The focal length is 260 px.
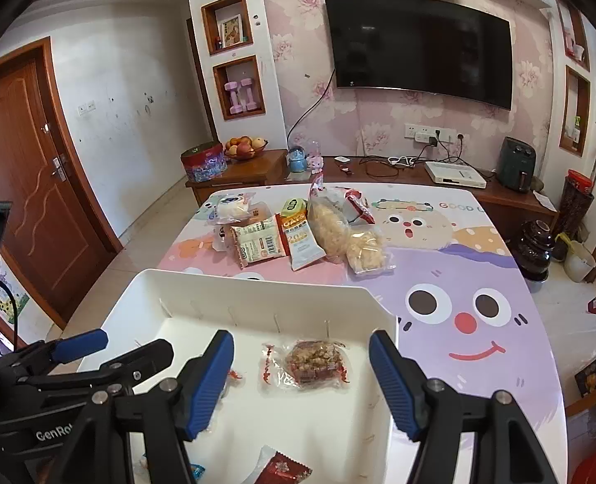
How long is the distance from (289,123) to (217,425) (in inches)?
63.82

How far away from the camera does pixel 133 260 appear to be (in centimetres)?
167.3

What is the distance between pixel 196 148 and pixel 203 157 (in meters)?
0.18

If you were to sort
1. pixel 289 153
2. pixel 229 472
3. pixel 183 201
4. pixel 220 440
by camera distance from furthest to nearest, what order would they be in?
pixel 183 201, pixel 289 153, pixel 220 440, pixel 229 472

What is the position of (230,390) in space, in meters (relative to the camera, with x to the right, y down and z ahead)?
(-0.076, 0.163, 0.237)

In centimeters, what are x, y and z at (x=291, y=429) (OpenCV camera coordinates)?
(-0.7, 18.2, 19.8)

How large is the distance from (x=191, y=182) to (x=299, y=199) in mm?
998

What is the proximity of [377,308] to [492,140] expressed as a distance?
5.513ft

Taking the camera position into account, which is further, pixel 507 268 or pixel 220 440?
pixel 507 268

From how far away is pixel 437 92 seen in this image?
1.09m

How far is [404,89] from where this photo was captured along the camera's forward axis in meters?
1.15

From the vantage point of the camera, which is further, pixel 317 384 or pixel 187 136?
pixel 187 136

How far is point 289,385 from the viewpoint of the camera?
23.7cm

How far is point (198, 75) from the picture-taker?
246.1cm

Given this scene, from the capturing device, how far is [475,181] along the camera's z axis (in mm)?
1096

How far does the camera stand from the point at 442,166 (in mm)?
1255

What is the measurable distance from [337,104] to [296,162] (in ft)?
1.50

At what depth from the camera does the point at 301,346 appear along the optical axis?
9.69 inches

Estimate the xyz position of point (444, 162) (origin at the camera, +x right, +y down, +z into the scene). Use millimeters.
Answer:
(908, -519, 1341)

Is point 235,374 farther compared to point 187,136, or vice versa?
point 187,136

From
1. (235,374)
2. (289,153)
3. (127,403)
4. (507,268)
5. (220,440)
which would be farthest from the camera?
(289,153)

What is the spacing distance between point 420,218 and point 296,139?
1.31 metres

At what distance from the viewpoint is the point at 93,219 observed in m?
1.60
